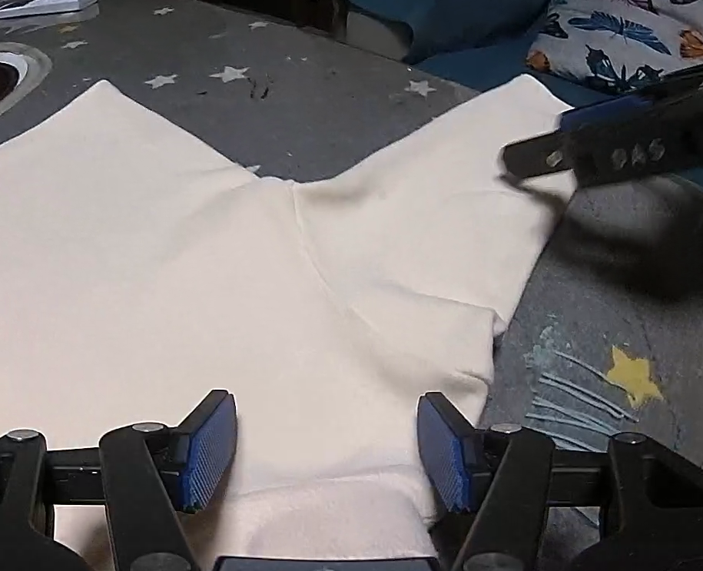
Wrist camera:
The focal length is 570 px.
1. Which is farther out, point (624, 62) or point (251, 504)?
point (624, 62)
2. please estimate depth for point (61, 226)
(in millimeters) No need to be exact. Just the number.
241
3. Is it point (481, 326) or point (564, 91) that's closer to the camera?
point (481, 326)
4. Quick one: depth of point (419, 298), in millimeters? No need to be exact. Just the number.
204
